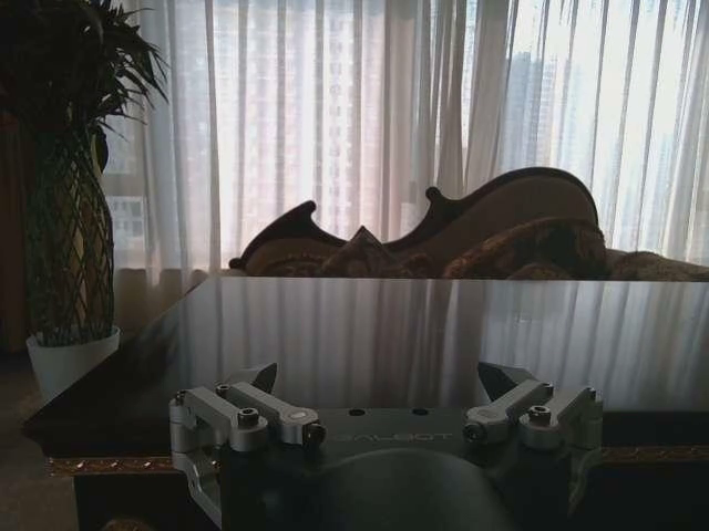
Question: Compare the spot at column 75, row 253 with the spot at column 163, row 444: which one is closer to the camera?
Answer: the spot at column 163, row 444

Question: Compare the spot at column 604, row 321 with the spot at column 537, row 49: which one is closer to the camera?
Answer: the spot at column 604, row 321

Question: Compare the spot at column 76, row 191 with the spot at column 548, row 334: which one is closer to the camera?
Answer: the spot at column 548, row 334

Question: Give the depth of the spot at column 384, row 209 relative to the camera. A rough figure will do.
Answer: around 2.5 m

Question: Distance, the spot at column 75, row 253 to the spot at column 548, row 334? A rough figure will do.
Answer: around 1.9 m

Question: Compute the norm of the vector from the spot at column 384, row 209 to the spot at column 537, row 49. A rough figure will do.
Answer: around 1.3 m

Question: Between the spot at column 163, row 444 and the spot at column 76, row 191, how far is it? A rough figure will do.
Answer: around 1.8 m

